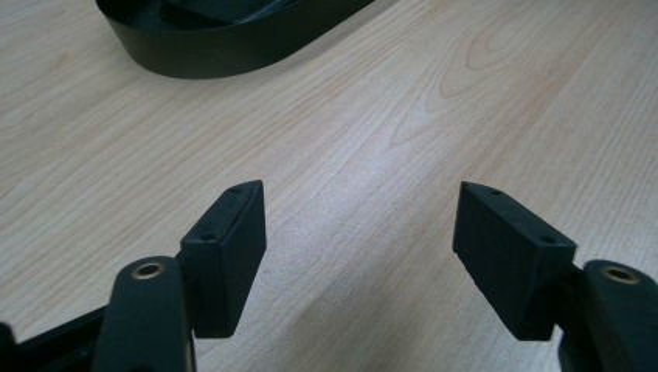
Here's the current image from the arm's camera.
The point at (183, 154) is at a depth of 172 millimeters.
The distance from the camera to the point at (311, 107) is 185 millimeters.
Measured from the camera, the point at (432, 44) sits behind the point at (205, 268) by 142 millimeters.
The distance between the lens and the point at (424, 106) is 181 millimeters.
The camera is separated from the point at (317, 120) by 180 millimeters.
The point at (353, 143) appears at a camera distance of 169 millimeters.
